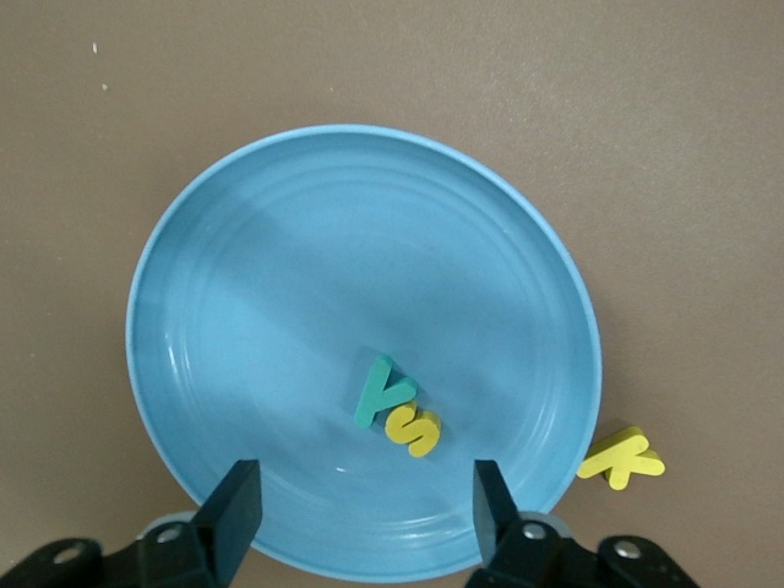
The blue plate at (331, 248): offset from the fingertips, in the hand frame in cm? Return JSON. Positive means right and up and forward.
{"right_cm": -1.8, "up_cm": 8.0, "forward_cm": 4.9}

